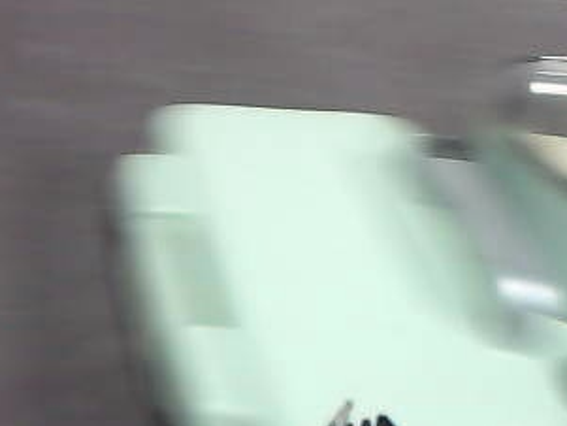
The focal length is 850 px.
Question: Camera-to-spot at (x=558, y=97) range? [cm] No need to be exact. Just the number.
Answer: 54

Question: For the spot at (x=289, y=93) and the spot at (x=198, y=249), which is farther from the camera?
Answer: spot at (x=289, y=93)

Question: What is the distance between the camera and the spot at (x=29, y=80)? [cm] No need to be exact. Just the number.
Answer: 64

Question: What's the z-distance of the spot at (x=17, y=251) from the camera? [cm] No need to be exact. Just the number.
Answer: 52

Question: how far away is the spot at (x=0, y=234) from the camera in this shot
[cm] No need to be exact. Just the number.
Answer: 52

Question: Tell me how far it is between the spot at (x=289, y=93) and the spot at (x=17, y=251). [cm] No need to be exact. Just the number.
Answer: 27

